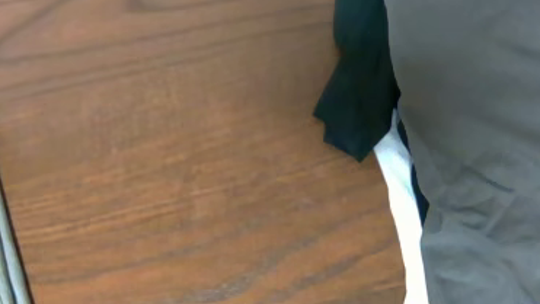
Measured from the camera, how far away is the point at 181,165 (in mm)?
338

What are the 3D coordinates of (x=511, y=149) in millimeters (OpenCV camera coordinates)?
(134, -1, 260)

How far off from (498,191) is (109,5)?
32.4 centimetres

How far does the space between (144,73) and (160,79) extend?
0.01m

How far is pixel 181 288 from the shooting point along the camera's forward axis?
0.31 m

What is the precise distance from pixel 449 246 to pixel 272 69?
6.92 inches

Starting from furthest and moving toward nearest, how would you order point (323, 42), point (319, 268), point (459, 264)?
point (323, 42) > point (319, 268) > point (459, 264)

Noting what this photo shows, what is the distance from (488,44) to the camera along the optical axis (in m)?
0.27

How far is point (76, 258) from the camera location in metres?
0.33

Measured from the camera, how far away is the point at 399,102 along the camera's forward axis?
0.28m

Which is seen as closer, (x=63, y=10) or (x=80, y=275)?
(x=80, y=275)

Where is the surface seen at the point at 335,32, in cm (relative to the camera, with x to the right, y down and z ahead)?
(4.8, -8.6, 34.7)

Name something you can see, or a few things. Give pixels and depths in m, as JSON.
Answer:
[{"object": "white garment", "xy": [402, 194], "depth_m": 0.290}, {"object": "black garment", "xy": [357, 63], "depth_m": 0.318}]

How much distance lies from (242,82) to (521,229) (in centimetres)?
20.8

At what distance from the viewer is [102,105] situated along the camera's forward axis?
36.5 centimetres

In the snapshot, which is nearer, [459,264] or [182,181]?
[459,264]

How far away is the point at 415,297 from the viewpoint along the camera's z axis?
0.909 ft

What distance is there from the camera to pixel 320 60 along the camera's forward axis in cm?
34.8
